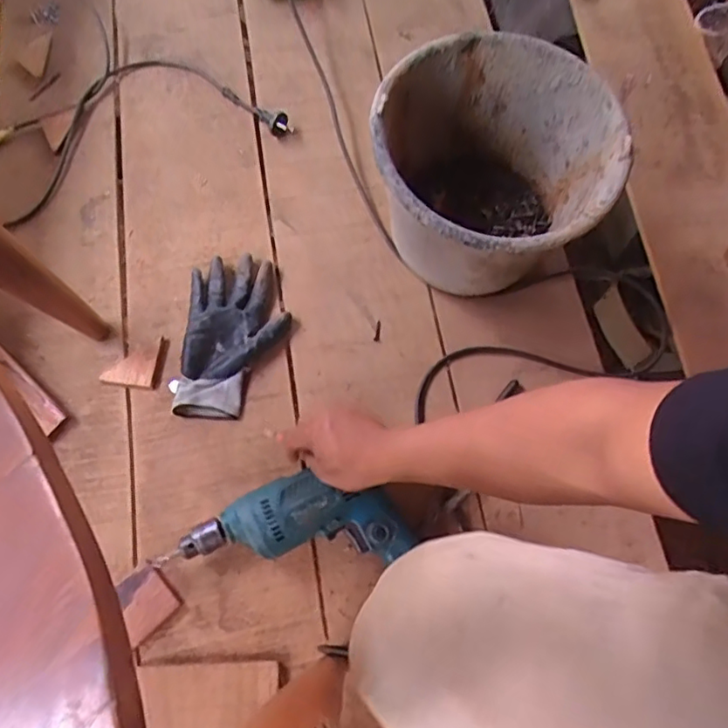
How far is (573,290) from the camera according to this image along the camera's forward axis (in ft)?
2.54

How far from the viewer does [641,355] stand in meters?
1.56

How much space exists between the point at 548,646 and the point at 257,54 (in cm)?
93.8

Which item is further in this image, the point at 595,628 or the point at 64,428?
the point at 64,428

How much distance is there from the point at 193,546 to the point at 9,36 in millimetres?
843

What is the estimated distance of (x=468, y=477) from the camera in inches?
19.51

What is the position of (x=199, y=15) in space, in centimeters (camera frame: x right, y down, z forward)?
(-26.2, -55.5, 94.6)

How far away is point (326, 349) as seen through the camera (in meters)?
0.76

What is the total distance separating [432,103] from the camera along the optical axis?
73.3 cm

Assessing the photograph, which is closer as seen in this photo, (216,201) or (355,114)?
(216,201)

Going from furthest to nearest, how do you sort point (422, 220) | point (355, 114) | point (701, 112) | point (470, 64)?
point (355, 114) > point (701, 112) > point (470, 64) > point (422, 220)

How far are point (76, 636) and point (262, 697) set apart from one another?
17.36 inches

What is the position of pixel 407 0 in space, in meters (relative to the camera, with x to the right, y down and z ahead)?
(0.072, -0.606, 0.991)

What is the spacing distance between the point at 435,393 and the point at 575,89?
38.1cm

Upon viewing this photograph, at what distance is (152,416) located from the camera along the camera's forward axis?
2.373ft

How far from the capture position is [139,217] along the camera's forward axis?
82.4 centimetres

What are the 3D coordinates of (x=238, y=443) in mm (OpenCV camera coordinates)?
(-150, 95, 711)

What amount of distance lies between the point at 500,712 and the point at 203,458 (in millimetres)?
489

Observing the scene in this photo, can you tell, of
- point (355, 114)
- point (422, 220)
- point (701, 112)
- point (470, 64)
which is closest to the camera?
point (422, 220)

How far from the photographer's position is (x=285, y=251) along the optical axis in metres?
0.81

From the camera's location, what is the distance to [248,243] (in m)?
0.81

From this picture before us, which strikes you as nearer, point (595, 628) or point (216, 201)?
point (595, 628)

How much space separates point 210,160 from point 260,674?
2.207ft
